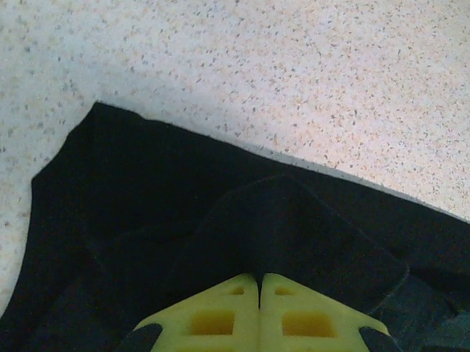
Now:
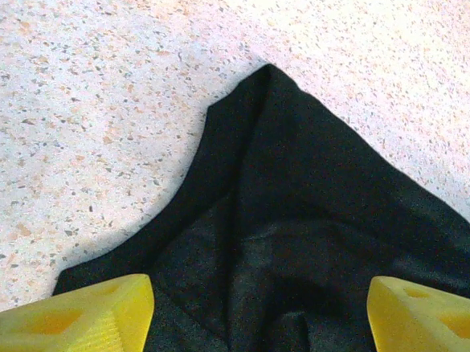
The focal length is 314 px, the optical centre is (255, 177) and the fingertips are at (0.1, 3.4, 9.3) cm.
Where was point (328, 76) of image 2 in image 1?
[188, 85]
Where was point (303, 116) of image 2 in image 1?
[154, 157]
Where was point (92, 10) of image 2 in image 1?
out of view
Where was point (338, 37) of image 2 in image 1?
[193, 33]
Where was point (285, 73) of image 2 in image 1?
[125, 106]
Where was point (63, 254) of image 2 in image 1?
out of view
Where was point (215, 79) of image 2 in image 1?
[40, 140]
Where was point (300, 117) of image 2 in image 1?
[150, 161]
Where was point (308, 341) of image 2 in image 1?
out of view
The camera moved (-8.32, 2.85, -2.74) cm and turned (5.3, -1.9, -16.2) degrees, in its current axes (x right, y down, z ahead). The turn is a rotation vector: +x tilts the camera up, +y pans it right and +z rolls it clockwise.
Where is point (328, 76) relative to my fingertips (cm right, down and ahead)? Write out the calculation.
Same point in image 1: (188, 85)
Lens distortion: small
Corrected for the turn = (188, 85) rotated by (-5.3, 1.9, 16.2) degrees = (224, 103)
Shift in x = 224 - 328 = -104 px
Pixels from centre = 224 - 255 = -31 px
Depth = (focal length * move right - pixels from centre * move ahead) / shift = (314 * (-8.32) - (-31) * (-2.74)) / (-104) = (-2612.48 - 84.94) / (-104) = -2697.42 / (-104) = 25.9 cm
Right of the camera = (x - centre x) * depth / focal length = (328 - 255) * 25.9 / 314 = 6.0 cm
Down from the camera = (y - centre y) * depth / focal length = (76 - 177) * 25.9 / 314 = -8.3 cm
From the fingertips = (right, down, depth) - fingertips = (6.0, -8.3, 25.9) - (0.1, 3.4, 9.3) = (5.9, -11.7, 16.6) cm
Between the fingers? no
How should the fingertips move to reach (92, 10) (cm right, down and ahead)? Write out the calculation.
Same point in image 1: out of view, so can't triangulate
Depth ~ 18.9 cm
Right of the camera ~ -9.9 cm
Down from the camera ~ -10.2 cm
From the fingertips = (right, down, depth) - fingertips = (-9.9, -10.2, 18.9) - (0.1, 3.4, 9.3) = (-10.0, -13.6, 9.6) cm
Between the fingers? no
